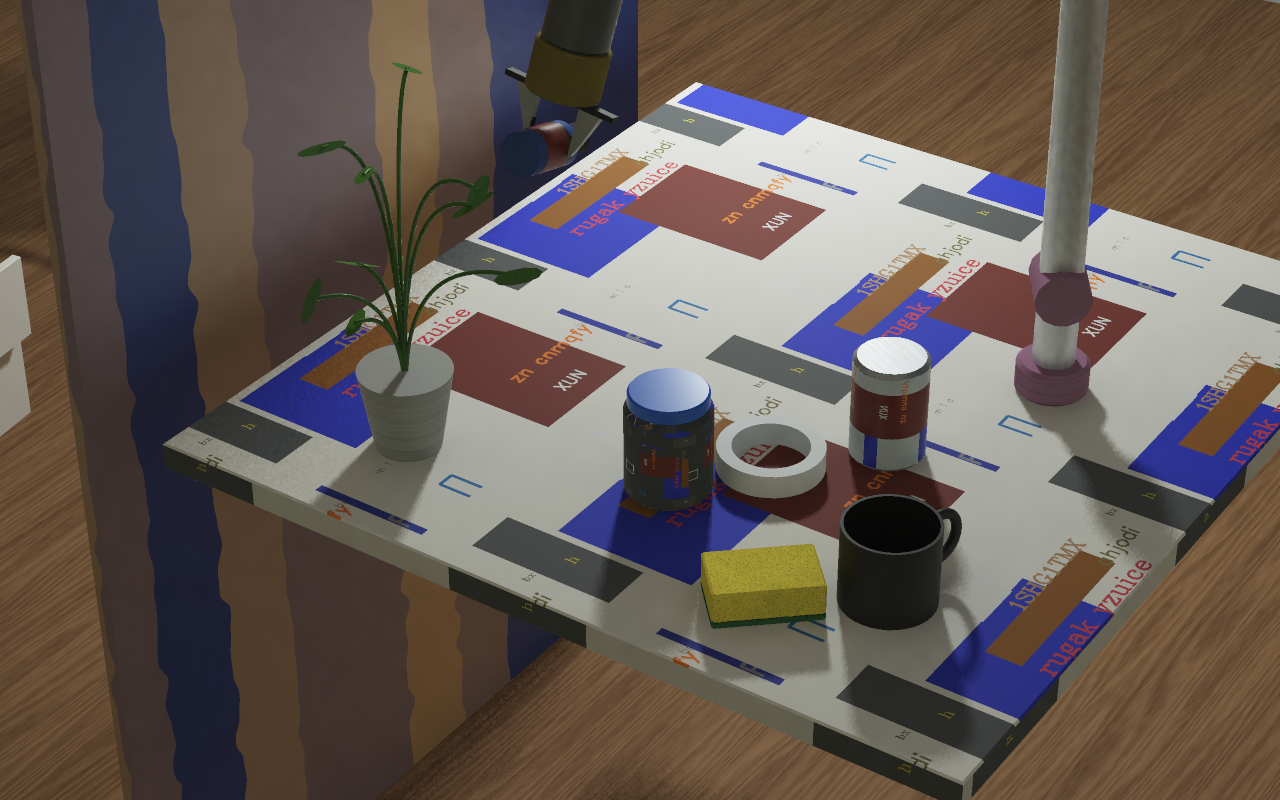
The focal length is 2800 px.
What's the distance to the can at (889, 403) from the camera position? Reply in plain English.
Roughly 2.61 m.

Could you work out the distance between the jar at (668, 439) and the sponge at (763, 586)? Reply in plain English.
Best guess: 0.19 m.

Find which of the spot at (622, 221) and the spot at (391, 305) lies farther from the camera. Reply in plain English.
The spot at (622, 221), by depth.

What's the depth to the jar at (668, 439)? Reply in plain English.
2.56 m, roughly.

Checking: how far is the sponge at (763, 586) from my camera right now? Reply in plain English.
Looks like 2.45 m.

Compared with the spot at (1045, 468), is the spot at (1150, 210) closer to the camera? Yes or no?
No

